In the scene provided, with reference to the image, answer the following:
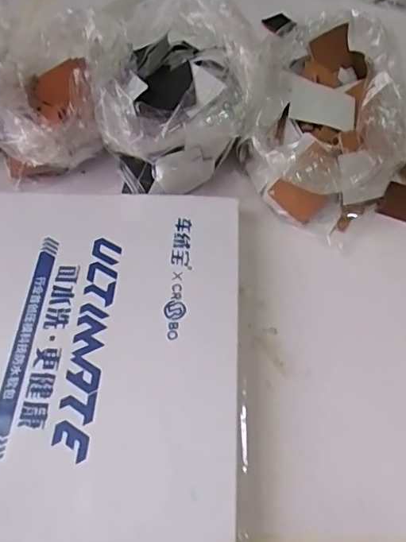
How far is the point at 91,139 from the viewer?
20.36 inches

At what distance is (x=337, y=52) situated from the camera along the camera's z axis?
1.710 ft

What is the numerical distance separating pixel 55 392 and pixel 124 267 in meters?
0.120

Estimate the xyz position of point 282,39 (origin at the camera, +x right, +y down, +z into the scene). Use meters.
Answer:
(0.083, -0.243, 0.516)

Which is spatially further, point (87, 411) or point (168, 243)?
point (168, 243)

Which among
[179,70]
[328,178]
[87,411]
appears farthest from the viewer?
[179,70]

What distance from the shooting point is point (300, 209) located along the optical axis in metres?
0.485

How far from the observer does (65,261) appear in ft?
1.457

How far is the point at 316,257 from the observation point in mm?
462

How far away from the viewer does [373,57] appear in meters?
0.502

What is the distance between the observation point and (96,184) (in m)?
0.563

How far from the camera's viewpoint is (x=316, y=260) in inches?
18.14

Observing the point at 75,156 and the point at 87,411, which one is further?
the point at 75,156

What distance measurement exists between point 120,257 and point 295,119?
22.1cm

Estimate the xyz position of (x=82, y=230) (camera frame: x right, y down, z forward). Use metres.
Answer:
(-0.110, -0.038, 0.458)

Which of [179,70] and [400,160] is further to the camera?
[179,70]

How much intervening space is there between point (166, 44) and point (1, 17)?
0.639 feet

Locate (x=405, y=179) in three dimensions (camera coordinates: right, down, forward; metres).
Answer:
(0.207, -0.094, 0.507)

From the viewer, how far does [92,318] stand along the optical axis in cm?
41.2

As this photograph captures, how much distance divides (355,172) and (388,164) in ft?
0.120

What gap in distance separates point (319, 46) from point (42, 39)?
322 millimetres

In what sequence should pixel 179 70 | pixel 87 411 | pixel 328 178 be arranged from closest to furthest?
1. pixel 87 411
2. pixel 328 178
3. pixel 179 70

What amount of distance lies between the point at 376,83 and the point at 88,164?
0.309m
